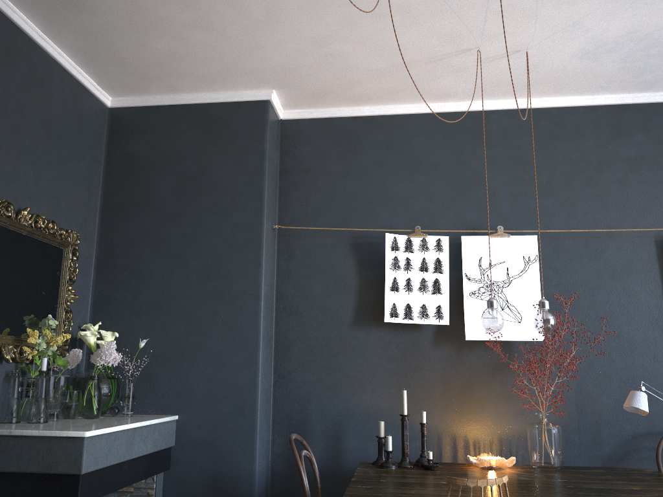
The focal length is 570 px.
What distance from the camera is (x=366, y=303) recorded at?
366 cm

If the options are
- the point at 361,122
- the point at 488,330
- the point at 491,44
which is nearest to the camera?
the point at 488,330

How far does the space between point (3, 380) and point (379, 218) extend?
231 centimetres

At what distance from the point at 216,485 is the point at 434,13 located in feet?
9.21

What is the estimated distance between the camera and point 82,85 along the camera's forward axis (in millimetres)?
3528

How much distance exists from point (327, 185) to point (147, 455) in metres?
1.98

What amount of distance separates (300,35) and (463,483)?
2341mm

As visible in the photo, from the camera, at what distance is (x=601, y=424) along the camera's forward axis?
3352 millimetres

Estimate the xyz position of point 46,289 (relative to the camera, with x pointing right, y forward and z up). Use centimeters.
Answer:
(-154, 310, -17)

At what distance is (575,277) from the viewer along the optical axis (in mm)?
3536

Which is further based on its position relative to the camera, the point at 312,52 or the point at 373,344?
the point at 373,344

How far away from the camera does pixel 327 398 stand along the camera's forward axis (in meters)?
3.57

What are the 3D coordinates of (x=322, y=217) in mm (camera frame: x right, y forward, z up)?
(-58, 3812, 265)

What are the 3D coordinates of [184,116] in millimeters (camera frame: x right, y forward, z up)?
(-958, 3751, 925)

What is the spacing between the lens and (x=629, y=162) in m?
3.64

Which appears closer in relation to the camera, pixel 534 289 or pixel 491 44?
pixel 491 44

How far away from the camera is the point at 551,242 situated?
3.60 meters

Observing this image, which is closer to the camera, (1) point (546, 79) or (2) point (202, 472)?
(2) point (202, 472)

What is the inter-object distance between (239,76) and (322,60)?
0.54 meters

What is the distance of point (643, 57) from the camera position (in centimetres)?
327

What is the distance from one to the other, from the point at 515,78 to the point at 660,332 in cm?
176

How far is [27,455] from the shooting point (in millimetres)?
2420

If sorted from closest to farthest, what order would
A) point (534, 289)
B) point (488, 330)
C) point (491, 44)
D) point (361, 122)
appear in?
point (488, 330) < point (491, 44) < point (534, 289) < point (361, 122)
